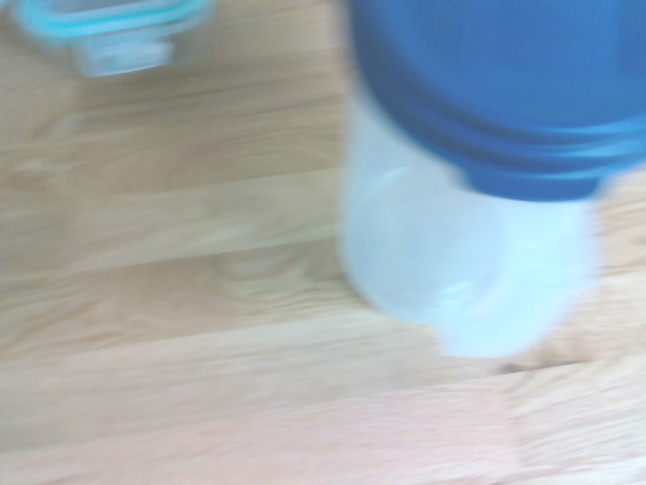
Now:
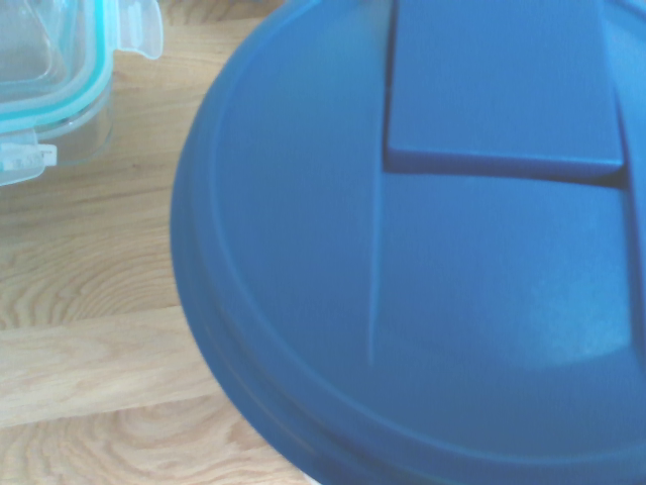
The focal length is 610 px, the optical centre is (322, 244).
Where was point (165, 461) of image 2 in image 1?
[255, 291]
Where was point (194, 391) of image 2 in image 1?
[277, 242]
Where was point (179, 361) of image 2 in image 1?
[264, 219]
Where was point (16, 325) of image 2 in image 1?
[129, 191]
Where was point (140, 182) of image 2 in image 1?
[228, 81]
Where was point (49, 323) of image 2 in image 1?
[159, 190]
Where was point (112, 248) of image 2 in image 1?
[207, 132]
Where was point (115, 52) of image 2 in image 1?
out of view
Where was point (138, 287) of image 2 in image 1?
[229, 163]
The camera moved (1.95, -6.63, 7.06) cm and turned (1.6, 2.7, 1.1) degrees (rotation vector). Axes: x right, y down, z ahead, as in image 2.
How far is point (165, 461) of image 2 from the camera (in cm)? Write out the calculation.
Match in image 1: (255, 291)
Lens distortion: small
With the camera's turn undone = (255, 291) rotated by (-1.6, -2.7, -1.1) degrees = (227, 310)
Disparity in y = 310 - 461 = -151 px
Pixels from centre = 310 - 244 = 66 px
Depth = (focal length · move down - pixels from centre · move ahead) / disparity = (610 · (-6.63) - 66 · 7.06) / (-151) = (-4044.3 - 465.96) / (-151) = -4510.26 / (-151) = 29.9 cm
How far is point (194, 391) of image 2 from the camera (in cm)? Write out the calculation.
Match in image 1: (277, 242)
Lens distortion: small
With the camera's turn undone = (277, 242) rotated by (-1.6, -2.7, -1.1) degrees = (248, 260)
Disparity in y = 260 - 391 = -131 px
Pixels from centre = 260 - 244 = 16 px
Depth = (focal length · move down - pixels from centre · move ahead) / disparity = (610 · (-6.63) - 16 · 7.06) / (-131) = (-4044.3 - 112.96) / (-131) = -4157.26 / (-131) = 31.7 cm
